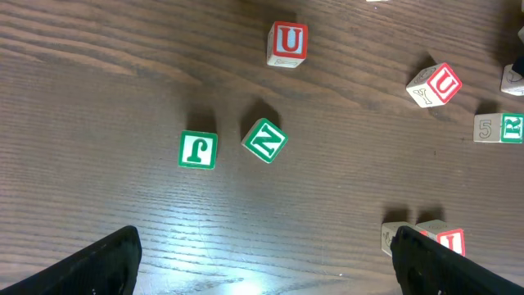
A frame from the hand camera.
Does the green-printed cube at (264,140) fit in 0.067 m of space side to side?
a) No b) Yes
Answer:
b) Yes
Tell me how far it is between the green-printed cube at (264,140) and the block at (435,84).
a) 0.270 m b) 0.175 m
Answer:
b) 0.175 m
Tell me how far into the scene the block at (435,84) sits, measured from the camera.
a) 0.169 m b) 0.254 m
Answer:
b) 0.254 m
Checking: how far is the green-printed cube at (264,140) from my camera right now?
a) 0.229 m b) 0.151 m c) 0.531 m d) 0.349 m
Answer:
a) 0.229 m
